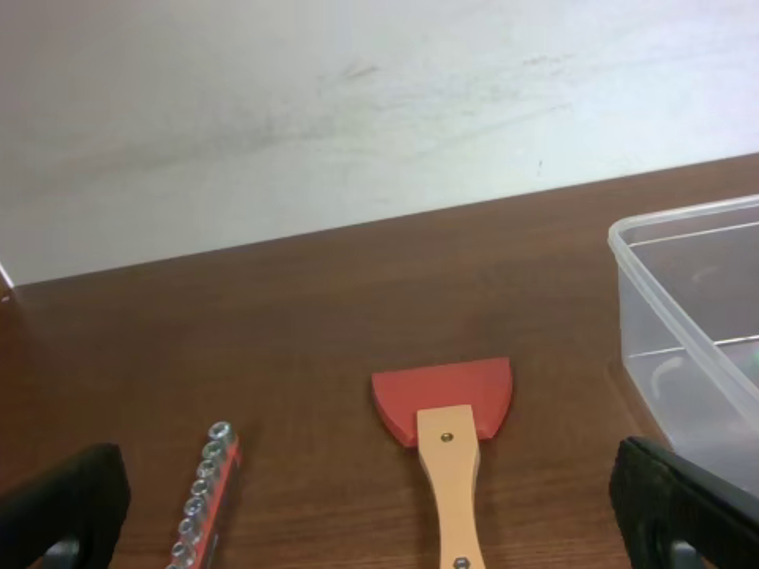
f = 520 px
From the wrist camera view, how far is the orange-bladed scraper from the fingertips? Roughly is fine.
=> Measured at the fingertips, my distance to the orange-bladed scraper is 243mm.
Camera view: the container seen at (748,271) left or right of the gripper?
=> With respect to the fingers, the container is located on the right.
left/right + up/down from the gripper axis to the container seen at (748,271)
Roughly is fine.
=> In gripper coordinates, pointing the fingers straight at the container seen at (748,271) calls for a shift of 225mm right and 54mm down.
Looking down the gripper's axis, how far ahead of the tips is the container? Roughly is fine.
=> Along the tool axis, the container sits beyond the tool tip by 207mm.
